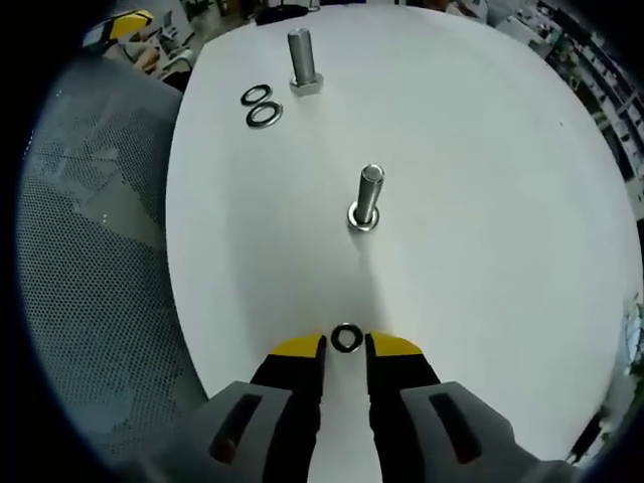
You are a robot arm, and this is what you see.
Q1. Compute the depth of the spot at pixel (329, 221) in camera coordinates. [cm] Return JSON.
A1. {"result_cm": 14}

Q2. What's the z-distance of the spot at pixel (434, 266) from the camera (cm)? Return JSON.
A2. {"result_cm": 13}

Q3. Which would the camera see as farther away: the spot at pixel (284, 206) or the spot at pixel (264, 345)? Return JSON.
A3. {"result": "spot at pixel (284, 206)"}

